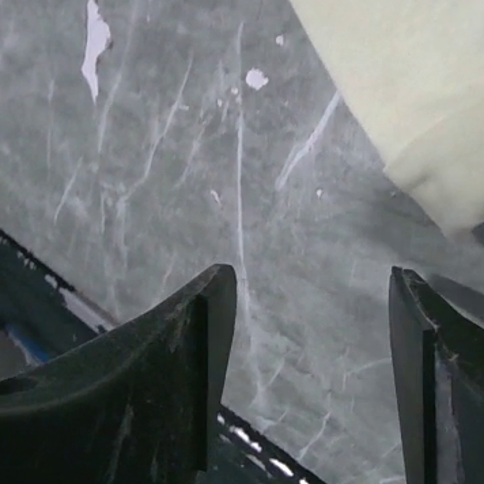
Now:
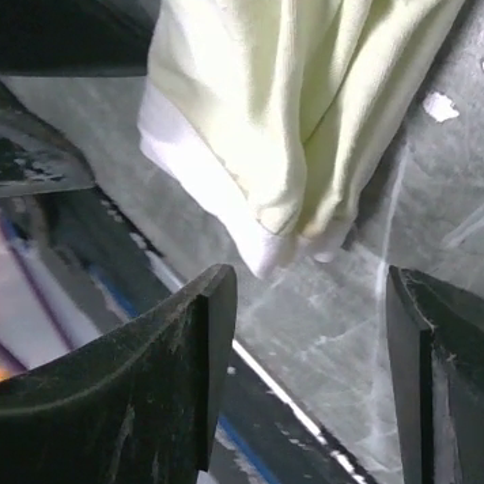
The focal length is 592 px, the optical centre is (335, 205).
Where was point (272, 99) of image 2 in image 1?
moved
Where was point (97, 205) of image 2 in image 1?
[14, 261]
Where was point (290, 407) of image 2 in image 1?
hidden
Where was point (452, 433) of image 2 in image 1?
on the gripper
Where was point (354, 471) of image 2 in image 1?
[249, 440]
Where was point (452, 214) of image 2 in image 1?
[277, 163]
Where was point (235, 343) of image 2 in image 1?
hidden
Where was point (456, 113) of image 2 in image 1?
[267, 84]
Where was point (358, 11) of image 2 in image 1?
moved
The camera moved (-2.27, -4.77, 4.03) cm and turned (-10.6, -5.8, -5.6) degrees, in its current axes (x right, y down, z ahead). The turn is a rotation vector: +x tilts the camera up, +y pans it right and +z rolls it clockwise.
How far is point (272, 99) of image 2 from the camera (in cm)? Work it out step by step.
In image 1: it moved, so can't triangulate
Depth by eye ≈ 13.0 cm
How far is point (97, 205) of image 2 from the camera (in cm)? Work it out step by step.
In image 1: (14, 261)
Lens distortion: small
Without the rotation = (14, 261) rotated by (10.6, 5.8, 5.6) degrees = (88, 124)
Shift in y = 124 - 205 = -81 px
Pixels from centre = 124 - 205 = -81 px
Depth = (focal length * move down - pixels from centre * move ahead) / shift = (592 * (-4.77) - (-81) * 4.03) / (-81) = (-2823.84 - (-326.43)) / (-81) = -2497.41 / (-81) = 30.8 cm
